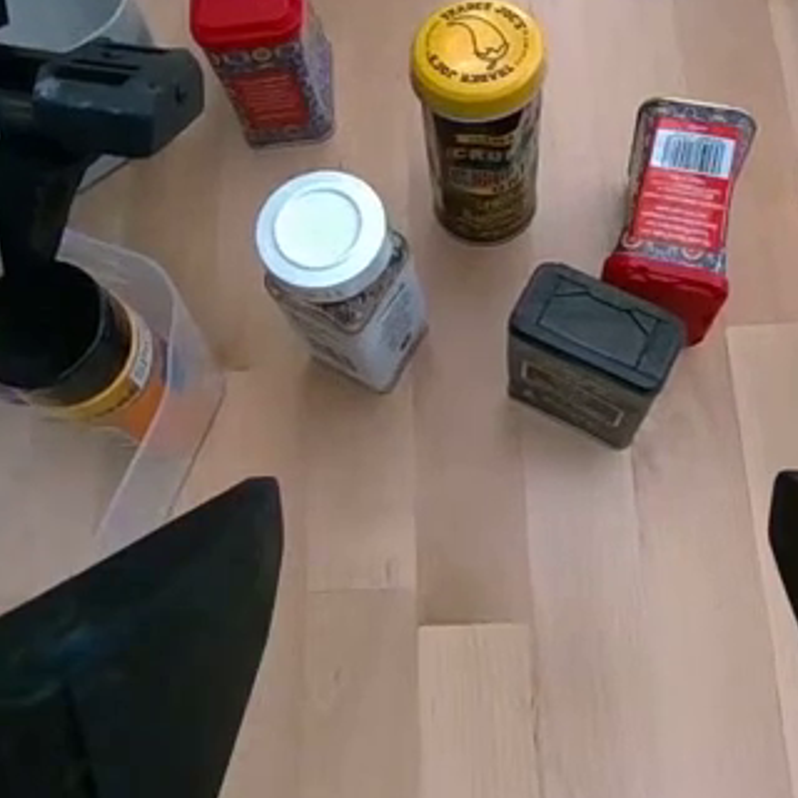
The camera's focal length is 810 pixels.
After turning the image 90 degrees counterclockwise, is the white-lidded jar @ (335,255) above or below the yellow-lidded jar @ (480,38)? Below.
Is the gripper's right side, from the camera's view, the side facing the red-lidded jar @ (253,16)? No.
